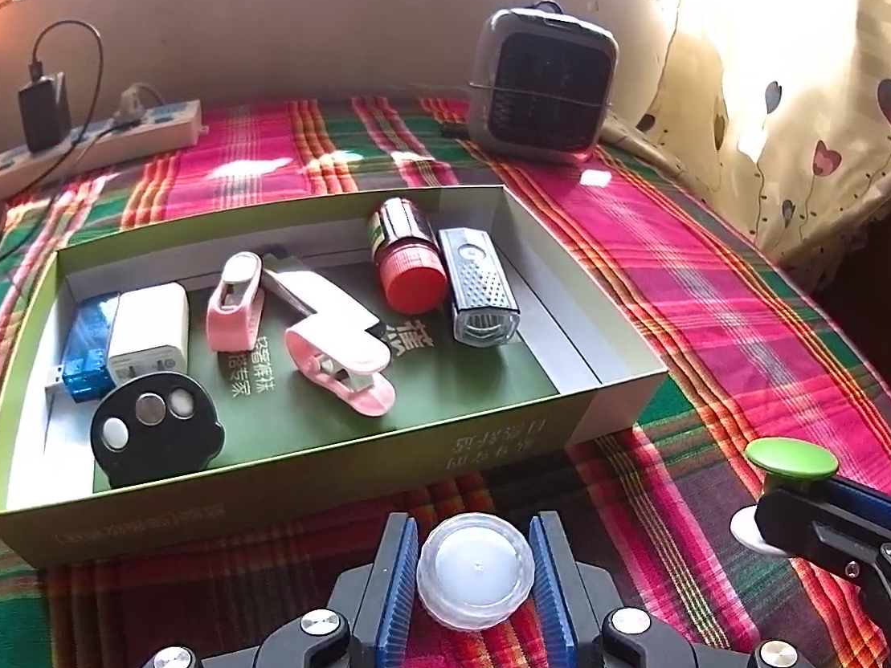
In this picture, the round white lid is positioned, with respect to the black disc, to the right.
For the blue block located at column 88, row 356 to end up where the pink clip located at column 341, row 364 is, the camera-frame move is 108 millimeters to the right, 5 millimeters down and 9 millimeters forward.
In this picture, the black disc is positioned, with respect to the red-capped bottle, to the left.
Sliding the black disc over to the round white lid would move it in the image in this vertical direction: down.
Pushing the power strip to the green box located at column 278, row 497 moves it, in depth from the camera, closer
The side of the image the round white lid must move toward to reach the power strip is the left.
